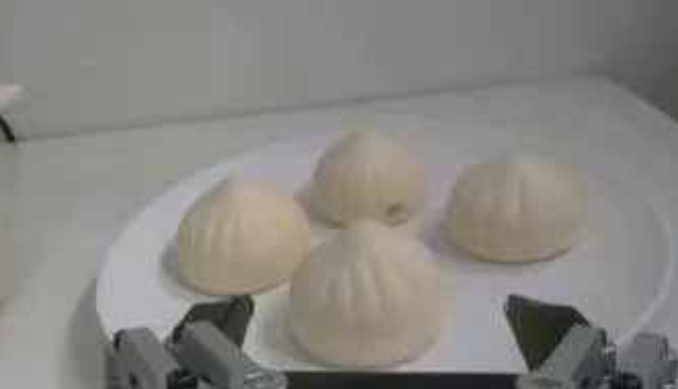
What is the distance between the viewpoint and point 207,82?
67.8cm

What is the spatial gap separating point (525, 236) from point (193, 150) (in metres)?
0.345

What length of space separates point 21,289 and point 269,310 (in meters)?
0.168

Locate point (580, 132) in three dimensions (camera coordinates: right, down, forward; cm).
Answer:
(20.7, -5.4, 56.9)

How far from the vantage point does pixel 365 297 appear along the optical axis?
313 millimetres

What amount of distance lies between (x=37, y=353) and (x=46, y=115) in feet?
1.265

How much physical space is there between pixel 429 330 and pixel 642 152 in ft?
0.959

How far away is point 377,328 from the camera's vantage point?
12.35 inches

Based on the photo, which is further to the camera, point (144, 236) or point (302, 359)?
point (144, 236)

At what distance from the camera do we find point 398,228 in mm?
445

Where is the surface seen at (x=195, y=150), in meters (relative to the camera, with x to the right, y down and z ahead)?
(-0.131, -0.041, 0.614)

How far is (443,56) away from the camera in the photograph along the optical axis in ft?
2.240

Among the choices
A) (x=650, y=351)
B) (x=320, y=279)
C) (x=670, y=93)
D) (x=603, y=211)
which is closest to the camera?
(x=650, y=351)

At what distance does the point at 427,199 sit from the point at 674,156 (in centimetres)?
20.0

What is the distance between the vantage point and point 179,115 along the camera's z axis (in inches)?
27.13

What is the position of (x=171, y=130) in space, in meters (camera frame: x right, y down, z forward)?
(-0.169, -0.066, 0.676)

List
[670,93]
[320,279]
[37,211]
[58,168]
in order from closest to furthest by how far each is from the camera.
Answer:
1. [320,279]
2. [37,211]
3. [58,168]
4. [670,93]

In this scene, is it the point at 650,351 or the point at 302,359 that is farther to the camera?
the point at 302,359

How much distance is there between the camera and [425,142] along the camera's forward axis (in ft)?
1.893

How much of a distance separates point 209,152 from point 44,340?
270 mm

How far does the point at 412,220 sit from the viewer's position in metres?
0.450

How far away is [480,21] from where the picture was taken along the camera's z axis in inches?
26.38

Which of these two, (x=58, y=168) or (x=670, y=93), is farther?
(x=670, y=93)
